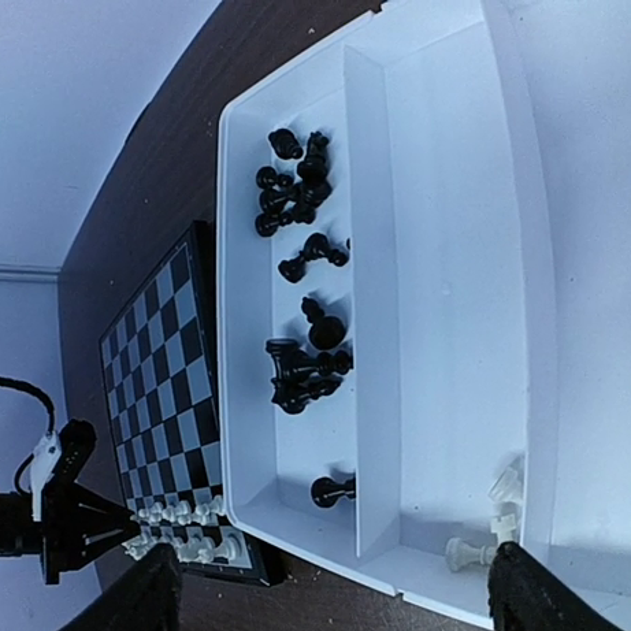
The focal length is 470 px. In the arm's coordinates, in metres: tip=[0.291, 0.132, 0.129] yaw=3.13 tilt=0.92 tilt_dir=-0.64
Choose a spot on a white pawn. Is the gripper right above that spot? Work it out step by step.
White pawn: at (463, 553)
Where the gripper would land: (542, 468)
Error right in the image ≈ -0.032 m
Error up in the image ≈ -0.041 m
Image right, in the arm's axes = (cos(yaw), sin(yaw)) = (cos(3.13), sin(3.13)) = (-1.000, 0.012)
Image up, in the arm's axes = (-sin(yaw), cos(yaw)) = (-0.012, -1.000)
Move = error right × image right + error up × image up = -0.032 × (-1.000, 0.012) + (-0.041) × (-0.012, -1.000) = (0.032, 0.041) m
New position = tip + move = (0.291, 0.132) + (0.032, 0.041) = (0.323, 0.173) m
Length of the move = √(0.032² + 0.041²) = 0.052 m
Lined up (within 0.02 m)? 0.052 ≥ 0.02, so no
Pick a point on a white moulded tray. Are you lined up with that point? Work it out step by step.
White moulded tray: at (542, 204)
Where the gripper would land: (542, 468)
Error right in the image ≈ 0.007 m
Error up in the image ≈ 0.107 m
Image right, in the arm's axes = (cos(yaw), sin(yaw)) = (cos(3.13), sin(3.13)) = (-1.000, 0.012)
Image up, in the arm's axes = (-sin(yaw), cos(yaw)) = (-0.012, -1.000)
Move = error right × image right + error up × image up = 0.007 × (-1.000, 0.012) + 0.107 × (-0.012, -1.000) = (-0.008, -0.107) m
New position = tip + move = (0.291, 0.132) + (-0.008, -0.107) = (0.283, 0.025) m
Length of the move = √((-0.008)² + (-0.107)²) = 0.107 m
Lined up (within 0.02 m)? 0.107 ≥ 0.02, so no
